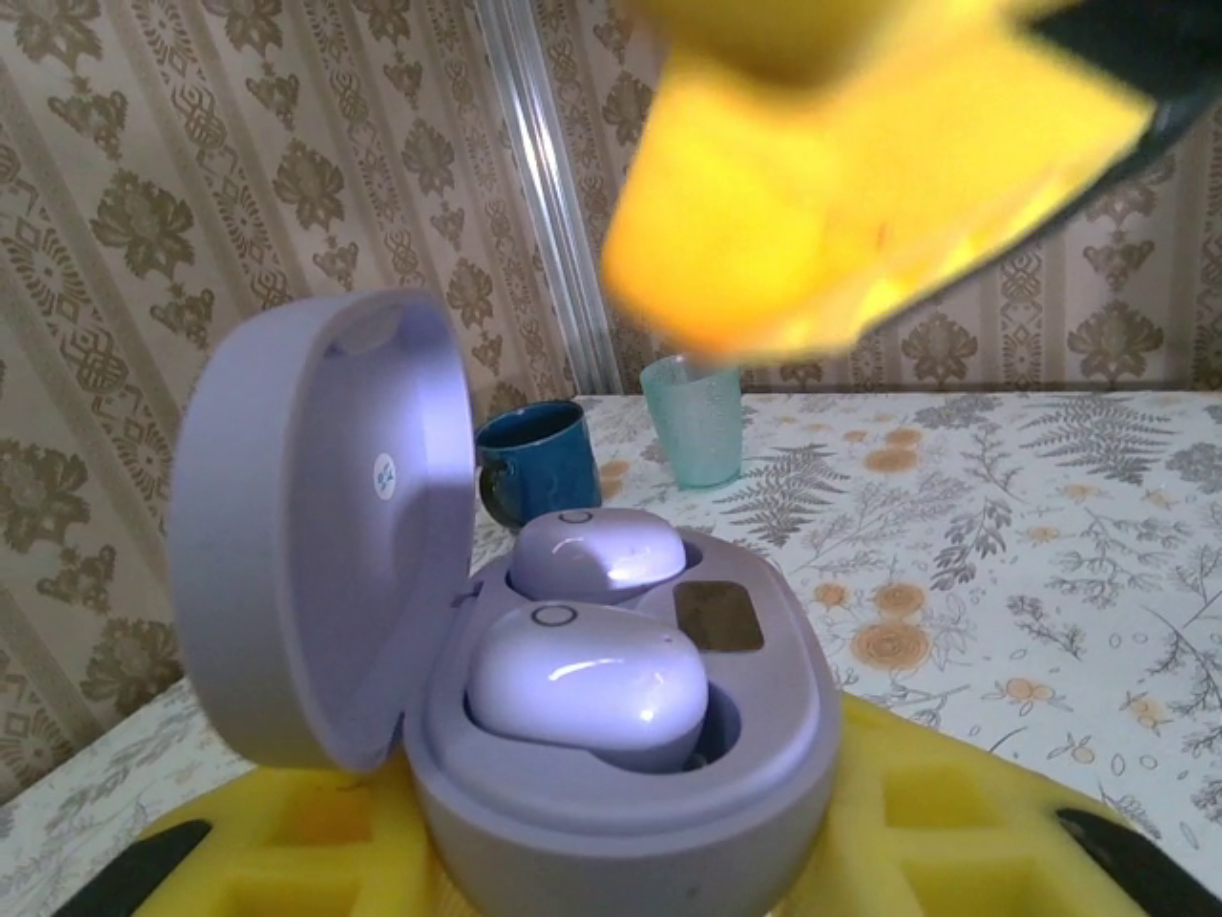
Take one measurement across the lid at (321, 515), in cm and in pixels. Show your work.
Actual size: about 3.6 cm
Edge pixels: (321, 298), (321, 767)
Apparent size = 767 - 298 = 469 px
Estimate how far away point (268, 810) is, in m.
0.061
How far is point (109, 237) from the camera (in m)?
0.496
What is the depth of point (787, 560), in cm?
48.8
